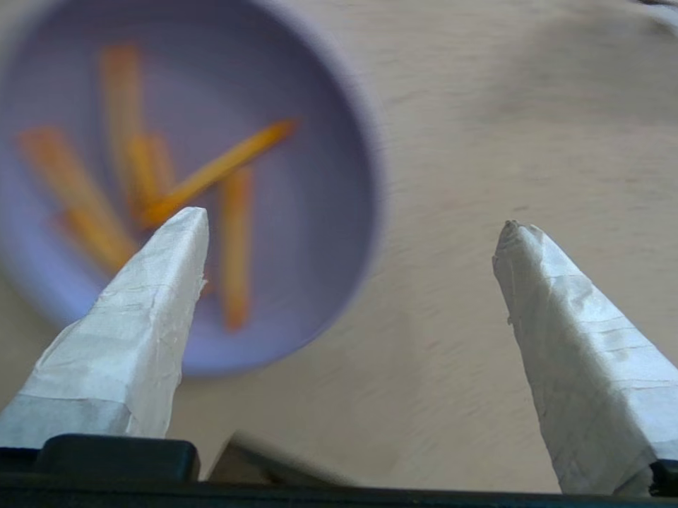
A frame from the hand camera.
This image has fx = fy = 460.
1. Give me the depth of the point at (78, 171). No need to be exact.
23 centimetres
2. From the camera's point of view, is the point at (478, 351) more than 40 centimetres away?
no
3. please estimate depth for the point at (426, 207)
No need to be exact.
25 centimetres
4. What's the camera depth reading for the point at (455, 408)? No need to be exact.
29 centimetres
5. How much distance separates the camera from the point at (453, 89)? No need to be exact.
23 centimetres
